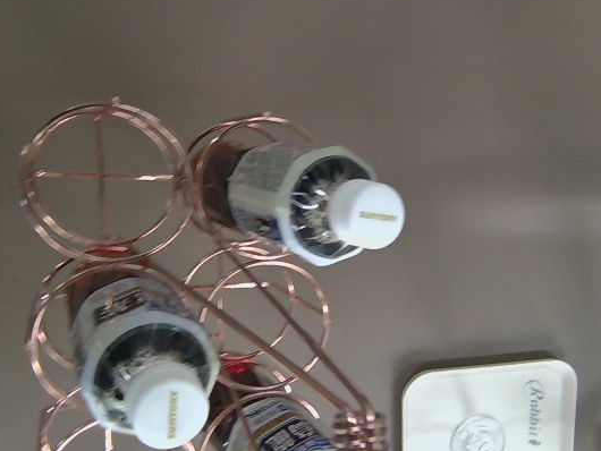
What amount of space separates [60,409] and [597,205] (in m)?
0.622

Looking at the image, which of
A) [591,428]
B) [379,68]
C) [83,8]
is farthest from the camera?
[591,428]

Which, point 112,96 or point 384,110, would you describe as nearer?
point 112,96

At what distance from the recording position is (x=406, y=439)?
0.595 meters

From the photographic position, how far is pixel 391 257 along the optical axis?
568mm

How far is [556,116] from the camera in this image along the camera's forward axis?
0.583m

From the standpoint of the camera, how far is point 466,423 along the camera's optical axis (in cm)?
60.7

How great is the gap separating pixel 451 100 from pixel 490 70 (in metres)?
0.054

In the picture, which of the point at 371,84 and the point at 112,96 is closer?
the point at 112,96

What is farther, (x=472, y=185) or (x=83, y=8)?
(x=472, y=185)

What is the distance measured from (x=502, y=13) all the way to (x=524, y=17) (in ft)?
0.085

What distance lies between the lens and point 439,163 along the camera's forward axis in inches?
22.23

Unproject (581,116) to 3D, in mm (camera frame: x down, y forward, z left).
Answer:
(-124, 588, -318)

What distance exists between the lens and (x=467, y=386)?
602mm

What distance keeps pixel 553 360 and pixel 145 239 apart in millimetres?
484

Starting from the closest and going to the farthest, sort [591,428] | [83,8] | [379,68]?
[83,8] → [379,68] → [591,428]

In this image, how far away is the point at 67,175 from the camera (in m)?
0.495

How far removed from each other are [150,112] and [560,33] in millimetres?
444

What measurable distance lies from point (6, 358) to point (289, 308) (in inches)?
10.81

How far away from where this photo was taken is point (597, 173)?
60.0 cm

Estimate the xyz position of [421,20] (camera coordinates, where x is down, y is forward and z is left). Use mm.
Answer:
(-210, 542, -124)

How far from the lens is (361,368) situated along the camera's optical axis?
1.892 ft

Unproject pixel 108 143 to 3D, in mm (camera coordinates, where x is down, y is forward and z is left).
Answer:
(-77, 503, 179)
